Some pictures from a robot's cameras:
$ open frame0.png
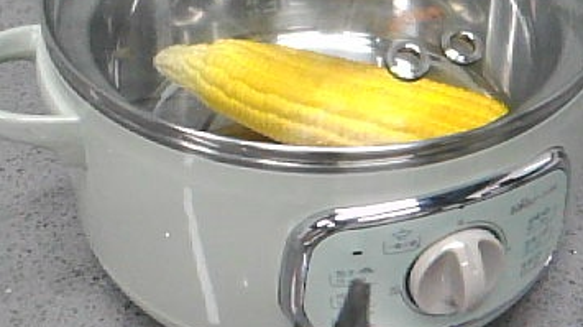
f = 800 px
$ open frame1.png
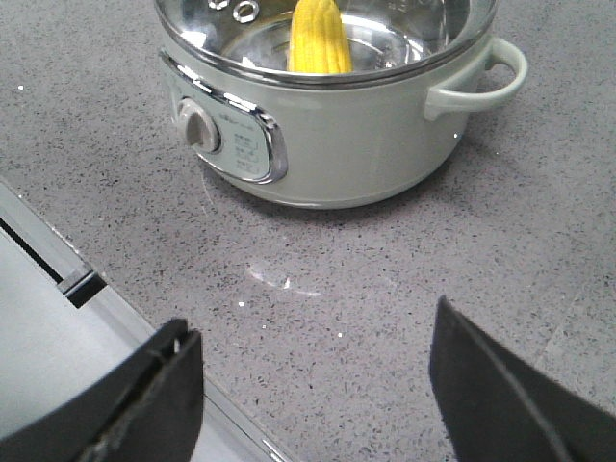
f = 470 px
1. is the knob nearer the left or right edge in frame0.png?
right
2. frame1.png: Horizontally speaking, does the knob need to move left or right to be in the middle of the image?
right
